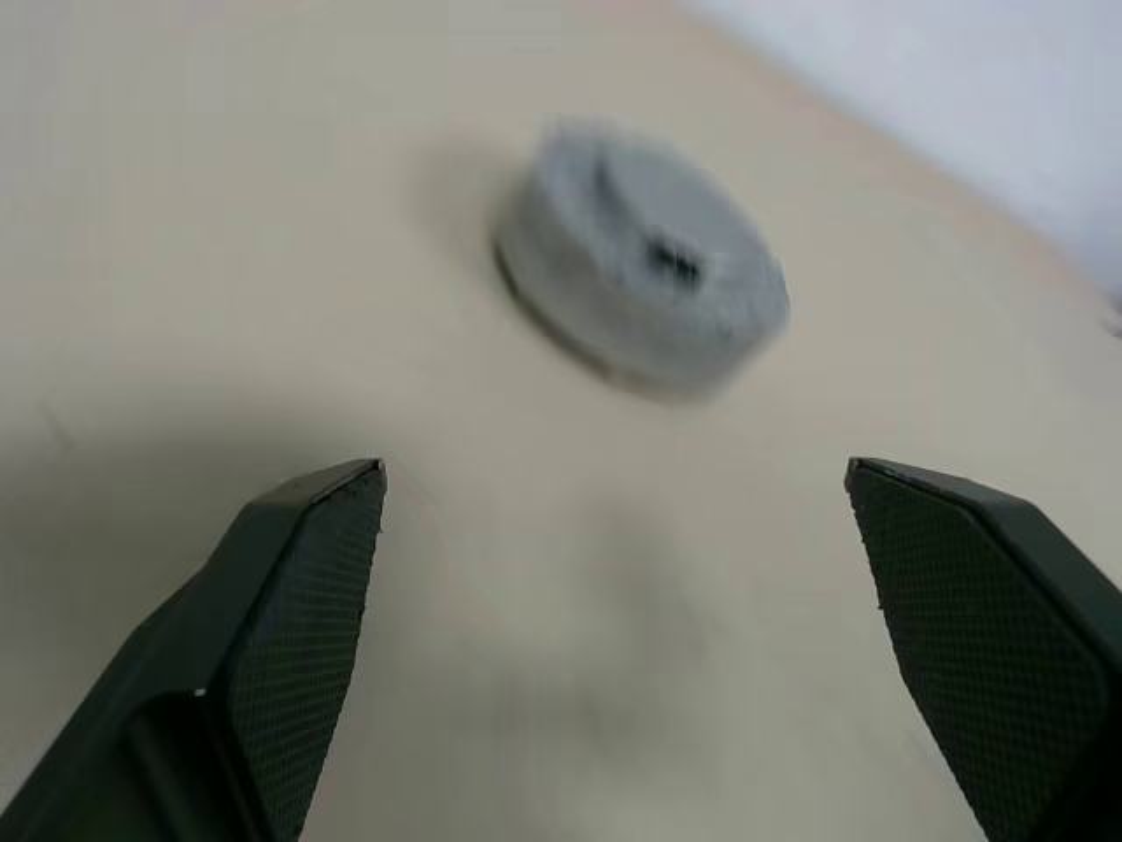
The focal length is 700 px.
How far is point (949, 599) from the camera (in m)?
0.077
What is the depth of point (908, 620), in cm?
8.7
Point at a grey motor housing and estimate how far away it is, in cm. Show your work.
Position in the image: (621, 244)
Opposite edges: (531, 174), (750, 349)
Size in pixels = sqrt((750 - 531)^2 + (349 - 174)^2) = 280 px
Actual size ≈ 7.4 cm
Depth = focal length * actual size / size in pixels = 700 * 7.4 / 280 = 18.5 cm
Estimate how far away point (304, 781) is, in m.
0.070
